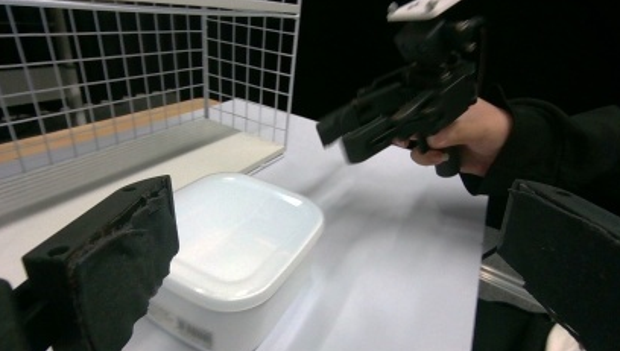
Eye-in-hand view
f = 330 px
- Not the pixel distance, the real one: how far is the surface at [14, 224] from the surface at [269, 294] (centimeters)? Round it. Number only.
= 24
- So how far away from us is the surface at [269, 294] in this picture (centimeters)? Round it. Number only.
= 19
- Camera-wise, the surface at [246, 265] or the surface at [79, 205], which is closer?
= surface at [246, 265]
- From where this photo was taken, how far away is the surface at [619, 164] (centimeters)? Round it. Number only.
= 29
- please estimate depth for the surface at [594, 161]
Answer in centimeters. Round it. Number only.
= 29
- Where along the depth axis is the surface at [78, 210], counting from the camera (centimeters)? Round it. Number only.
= 30
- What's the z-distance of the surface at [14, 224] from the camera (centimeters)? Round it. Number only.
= 27
